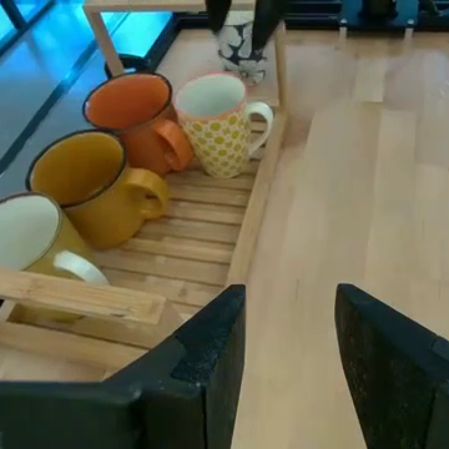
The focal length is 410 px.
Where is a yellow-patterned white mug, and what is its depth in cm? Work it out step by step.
Pixel: (222, 125)
Opposite edges: (182, 87), (252, 153)
Span in pixels = √((252 − 182)² + (153 − 87)²) = 96 px
Actual span ≈ 11.6 cm
Depth = focal length × actual span / span in pixels = 410 × 11.6 / 96 = 49.5 cm
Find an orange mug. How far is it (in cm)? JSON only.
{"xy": [136, 106], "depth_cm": 53.0}
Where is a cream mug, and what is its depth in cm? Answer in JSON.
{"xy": [13, 231], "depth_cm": 37.0}
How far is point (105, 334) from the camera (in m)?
0.421
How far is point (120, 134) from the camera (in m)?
0.468
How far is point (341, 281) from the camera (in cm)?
43.2
